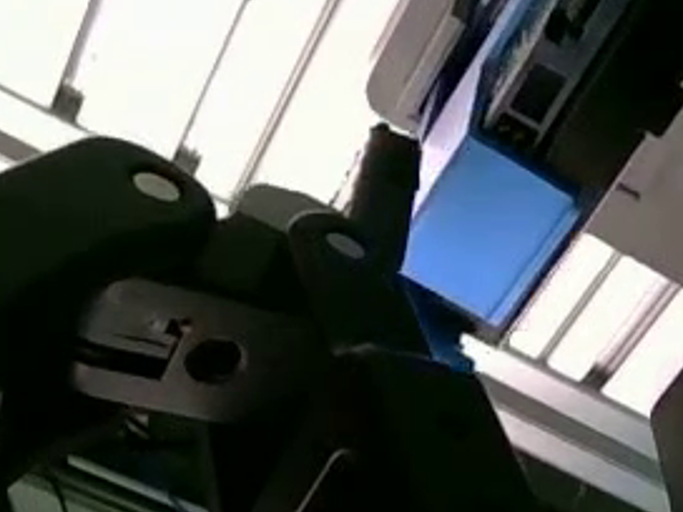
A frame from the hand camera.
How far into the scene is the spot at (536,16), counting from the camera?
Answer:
15.7 centimetres.
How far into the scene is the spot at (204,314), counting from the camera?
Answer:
10.1 centimetres.
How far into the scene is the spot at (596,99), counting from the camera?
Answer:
14.7 centimetres.
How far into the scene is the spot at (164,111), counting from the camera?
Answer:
32.8 centimetres.
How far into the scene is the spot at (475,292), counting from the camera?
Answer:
16.1 centimetres.
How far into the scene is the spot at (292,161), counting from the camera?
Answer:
32.9 centimetres.
